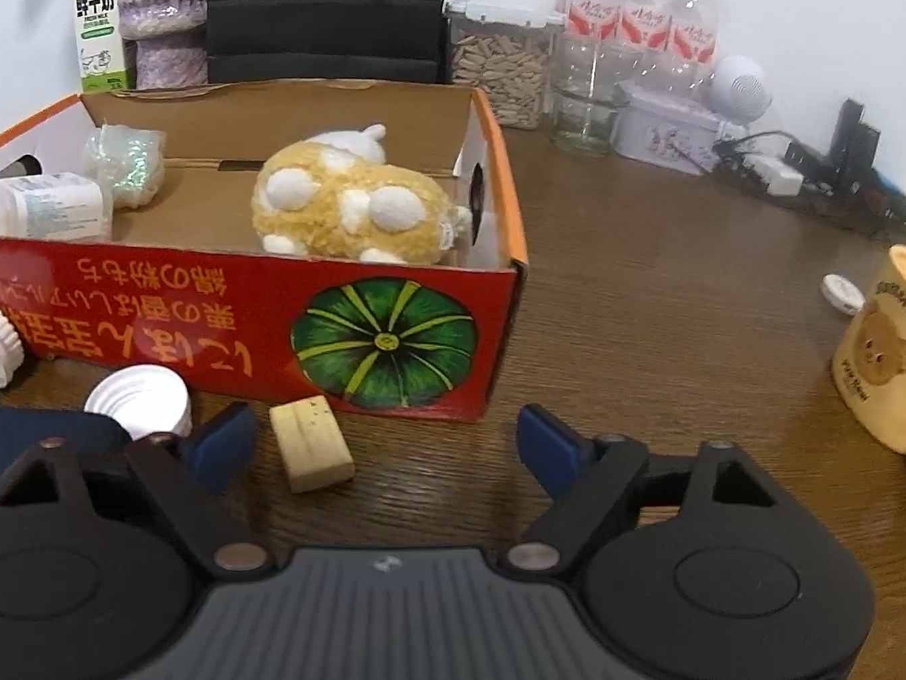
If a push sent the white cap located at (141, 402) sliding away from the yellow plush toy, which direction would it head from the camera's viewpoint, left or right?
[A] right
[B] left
[B]

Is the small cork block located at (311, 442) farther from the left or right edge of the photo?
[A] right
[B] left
[A]

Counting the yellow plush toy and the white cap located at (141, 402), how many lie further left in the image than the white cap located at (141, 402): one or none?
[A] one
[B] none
[B]

